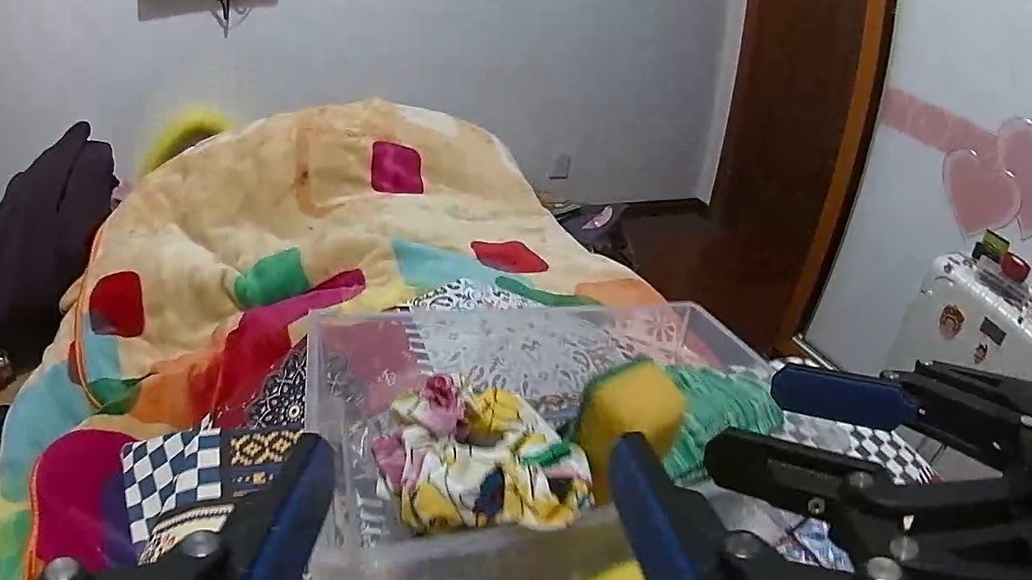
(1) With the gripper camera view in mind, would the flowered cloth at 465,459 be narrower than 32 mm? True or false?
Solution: False.
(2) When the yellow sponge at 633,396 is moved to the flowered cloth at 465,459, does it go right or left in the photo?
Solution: Left.
